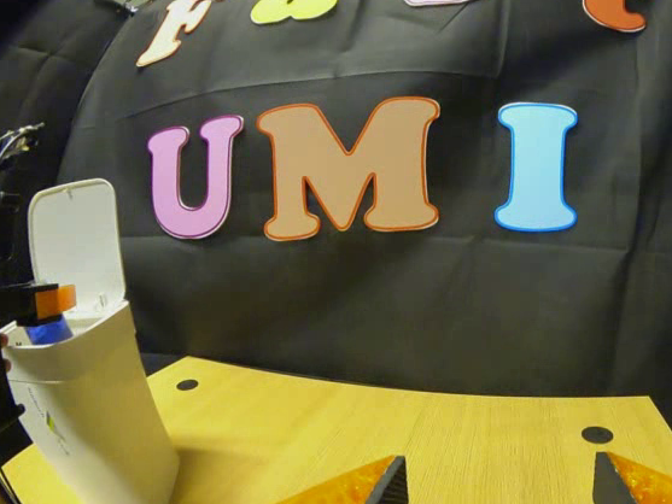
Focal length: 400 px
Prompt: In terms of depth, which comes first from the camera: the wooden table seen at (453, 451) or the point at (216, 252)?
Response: the wooden table seen at (453, 451)

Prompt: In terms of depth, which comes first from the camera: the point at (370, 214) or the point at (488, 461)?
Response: the point at (488, 461)

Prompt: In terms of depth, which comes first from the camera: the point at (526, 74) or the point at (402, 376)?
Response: the point at (526, 74)

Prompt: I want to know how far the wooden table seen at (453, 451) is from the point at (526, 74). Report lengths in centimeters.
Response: around 78.0 cm

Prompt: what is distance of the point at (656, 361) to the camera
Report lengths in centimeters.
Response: around 59.6 cm

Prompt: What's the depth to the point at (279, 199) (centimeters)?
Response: around 81.9 cm

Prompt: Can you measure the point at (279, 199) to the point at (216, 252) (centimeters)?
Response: around 21.2 cm

